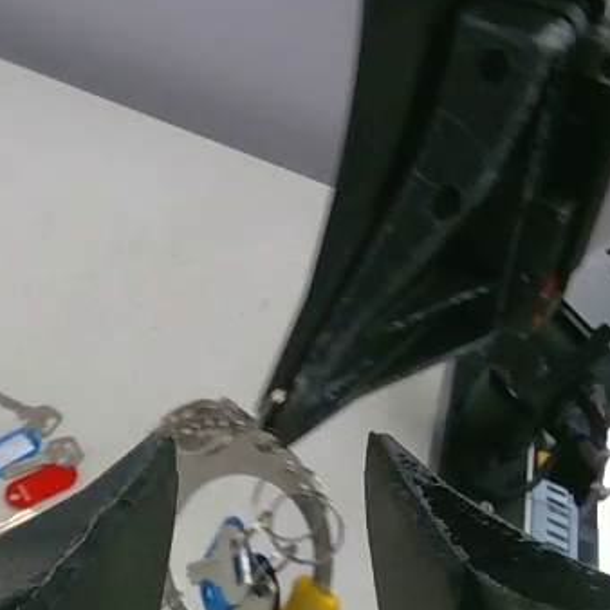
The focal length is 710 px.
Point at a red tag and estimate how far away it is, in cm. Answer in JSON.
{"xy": [49, 480], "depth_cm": 46.6}
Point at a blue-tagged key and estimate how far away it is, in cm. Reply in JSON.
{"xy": [22, 444], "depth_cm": 47.7}
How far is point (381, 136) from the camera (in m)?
0.182
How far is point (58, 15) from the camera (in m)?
0.766
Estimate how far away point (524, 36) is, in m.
0.151
